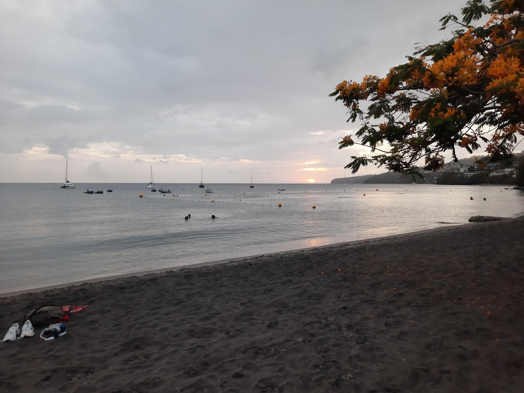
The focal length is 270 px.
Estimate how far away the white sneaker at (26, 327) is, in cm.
550.4
